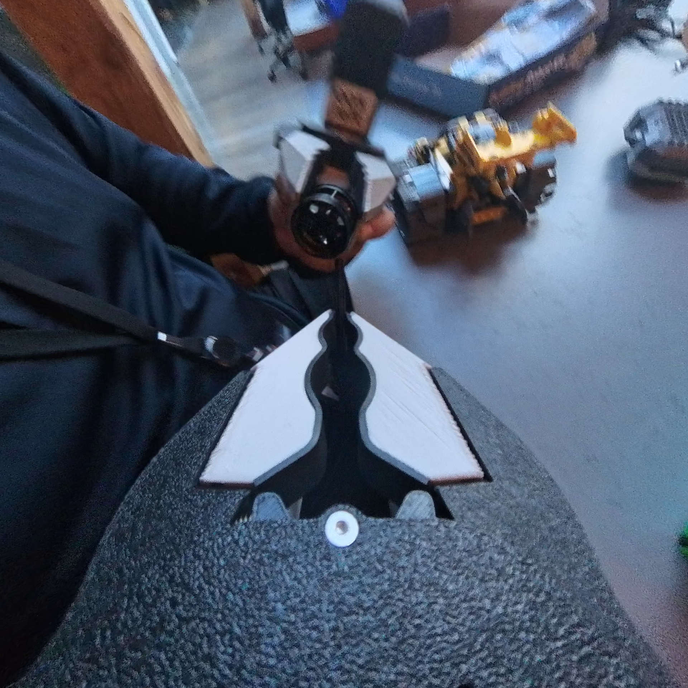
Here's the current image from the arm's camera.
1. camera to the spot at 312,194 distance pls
5.4 inches
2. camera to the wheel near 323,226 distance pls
5.4 inches
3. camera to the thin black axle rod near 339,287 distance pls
6.0 inches
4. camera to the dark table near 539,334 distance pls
9.8 inches
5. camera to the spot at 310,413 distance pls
3.1 inches
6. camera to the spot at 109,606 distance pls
1.8 inches
